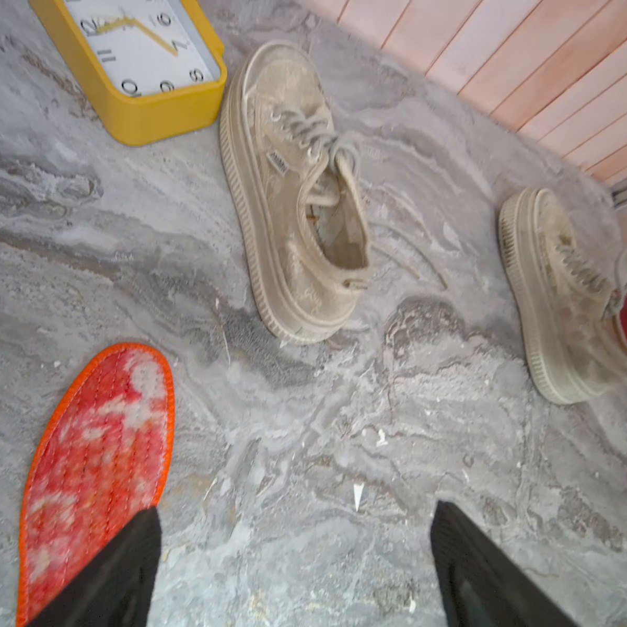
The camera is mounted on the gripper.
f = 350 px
**Determine whether the gripper lies to the right or left of the orange-red insole located at 102,458 in image coordinates.**
right

**If the robot picked up the orange-red insole located at 102,458, which horizontal direction would it need to carry it to reach the beige sneaker located at 290,162?**
right

**Moving the beige sneaker located at 290,162 toward the orange-red insole located at 102,458: up or down, as seen in the picture?**
down

